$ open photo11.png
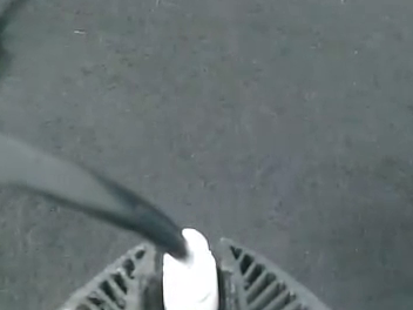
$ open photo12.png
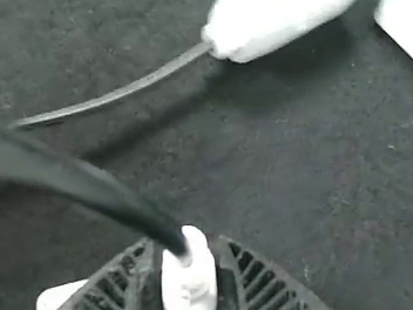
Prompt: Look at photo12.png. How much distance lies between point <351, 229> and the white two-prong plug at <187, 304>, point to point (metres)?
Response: 0.071

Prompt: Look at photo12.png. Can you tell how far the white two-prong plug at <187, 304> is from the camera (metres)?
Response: 0.116

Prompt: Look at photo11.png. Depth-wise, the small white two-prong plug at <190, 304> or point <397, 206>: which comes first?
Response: small white two-prong plug at <190, 304>

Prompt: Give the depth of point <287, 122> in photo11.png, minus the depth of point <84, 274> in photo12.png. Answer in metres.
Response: 0.107

